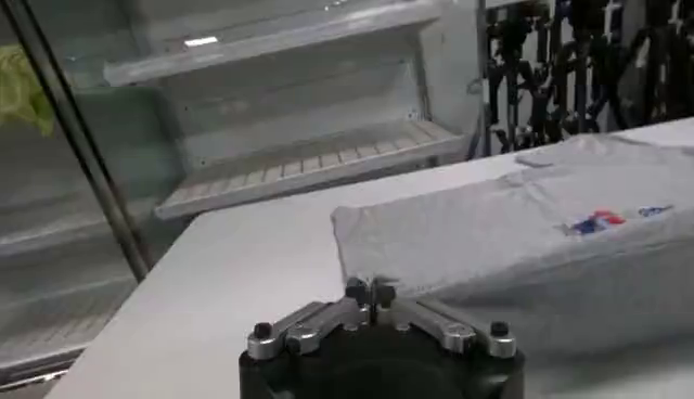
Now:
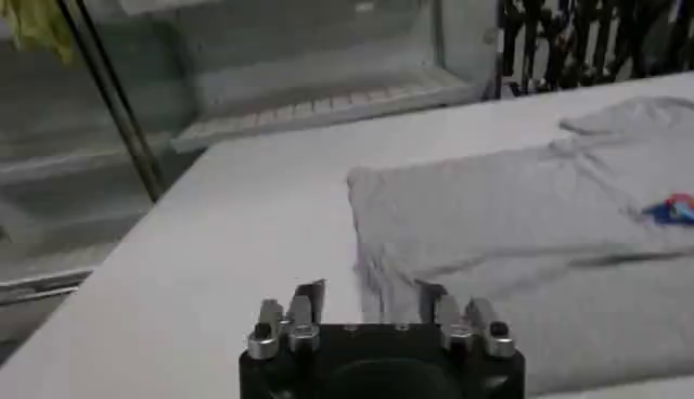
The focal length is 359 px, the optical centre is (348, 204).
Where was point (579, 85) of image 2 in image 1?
[563, 131]
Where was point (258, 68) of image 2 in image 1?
[245, 129]
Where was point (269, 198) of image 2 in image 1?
[259, 281]
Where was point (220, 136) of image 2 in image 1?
[207, 200]
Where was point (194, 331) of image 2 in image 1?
out of view
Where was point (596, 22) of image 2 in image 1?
[573, 71]
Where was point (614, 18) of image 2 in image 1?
[589, 67]
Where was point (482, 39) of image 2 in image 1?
[466, 90]
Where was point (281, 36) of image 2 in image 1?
[267, 97]
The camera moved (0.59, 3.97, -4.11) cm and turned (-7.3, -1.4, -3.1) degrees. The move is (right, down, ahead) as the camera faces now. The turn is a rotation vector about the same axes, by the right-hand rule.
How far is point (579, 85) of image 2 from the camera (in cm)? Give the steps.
Same point in image 1: (563, 131)
Lens distortion: small
Without the rotation = (563, 131) rotated by (7.3, 1.4, 3.1) degrees = (588, 93)
Disparity in x = 588 − 579 = 9 px, too small to triangulate
Estimated depth ≈ 120.4 cm
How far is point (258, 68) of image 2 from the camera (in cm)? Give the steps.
Same point in image 1: (245, 129)
Lens distortion: small
Without the rotation = (245, 129) rotated by (7.3, 1.4, 3.1) degrees = (256, 75)
Disparity in y = 75 − 68 = 7 px, too small to triangulate
Estimated depth ≈ 130.4 cm
